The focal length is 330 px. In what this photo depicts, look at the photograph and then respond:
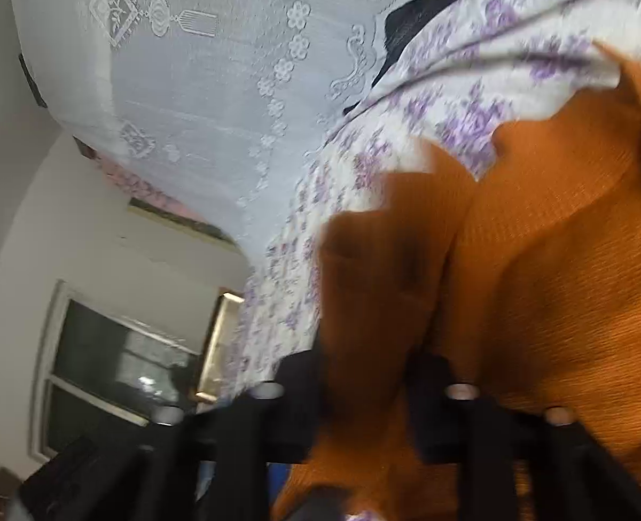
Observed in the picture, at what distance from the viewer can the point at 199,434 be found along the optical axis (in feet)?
0.25

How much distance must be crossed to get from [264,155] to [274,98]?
0.19m

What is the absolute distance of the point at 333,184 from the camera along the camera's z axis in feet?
1.42

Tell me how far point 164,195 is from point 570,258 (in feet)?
5.58

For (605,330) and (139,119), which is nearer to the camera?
(605,330)

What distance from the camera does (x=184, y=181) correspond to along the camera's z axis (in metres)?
0.96

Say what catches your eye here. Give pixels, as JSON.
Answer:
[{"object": "white lace curtain", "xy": [192, 58]}]

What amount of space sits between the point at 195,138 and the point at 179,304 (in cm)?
116.3

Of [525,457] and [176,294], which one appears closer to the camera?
[525,457]

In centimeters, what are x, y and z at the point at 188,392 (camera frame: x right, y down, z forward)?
(-76.0, 73.7, 165.3)

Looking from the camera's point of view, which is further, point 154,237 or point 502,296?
point 154,237

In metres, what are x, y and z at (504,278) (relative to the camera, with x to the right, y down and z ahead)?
(0.073, 0.008, 0.118)

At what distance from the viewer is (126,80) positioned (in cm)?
59.4

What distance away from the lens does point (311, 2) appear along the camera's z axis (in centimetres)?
37.2

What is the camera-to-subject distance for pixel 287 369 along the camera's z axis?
0.321 ft

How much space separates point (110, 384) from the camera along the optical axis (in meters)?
1.51

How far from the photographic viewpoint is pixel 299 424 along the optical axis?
7.9 cm

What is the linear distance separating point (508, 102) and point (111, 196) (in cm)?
195.2
